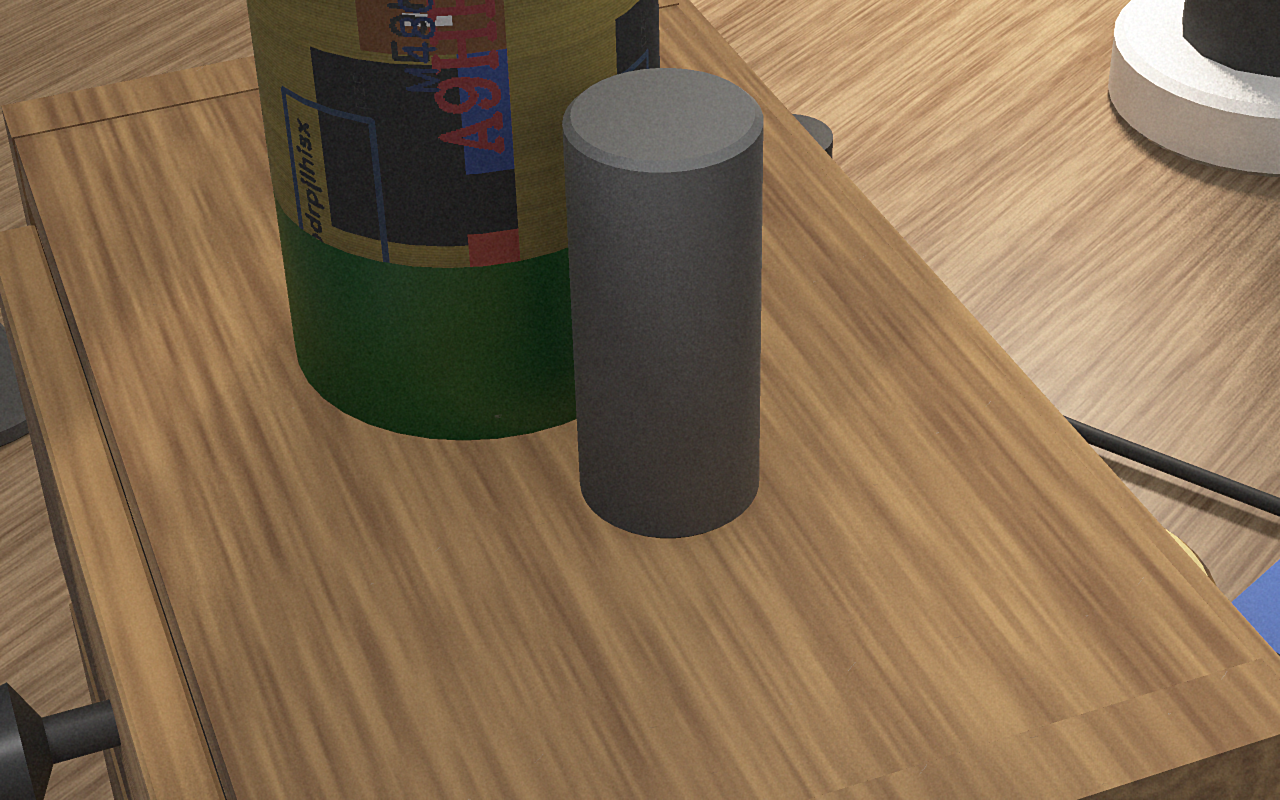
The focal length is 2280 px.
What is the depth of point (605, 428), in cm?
40.4
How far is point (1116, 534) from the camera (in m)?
0.414
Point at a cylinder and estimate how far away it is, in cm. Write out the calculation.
Pixel: (666, 297)
Edges: (662, 68), (662, 537)
Apparent span = 537 - 68 = 469 px
Real span ≈ 8.5 cm
Depth = focal length · real span / apparent span = 2280 · 8.5 / 469 = 41.3 cm
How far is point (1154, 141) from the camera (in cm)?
100.5
